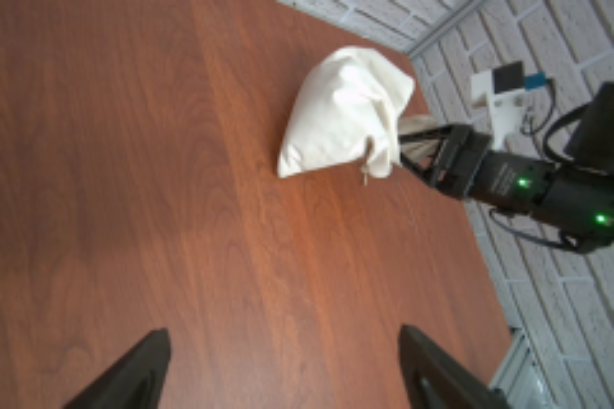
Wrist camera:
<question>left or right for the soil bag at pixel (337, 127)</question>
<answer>right</answer>
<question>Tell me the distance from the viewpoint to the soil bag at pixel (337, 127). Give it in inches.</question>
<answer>10.8 in</answer>
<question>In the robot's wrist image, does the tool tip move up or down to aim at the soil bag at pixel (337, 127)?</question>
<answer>up</answer>
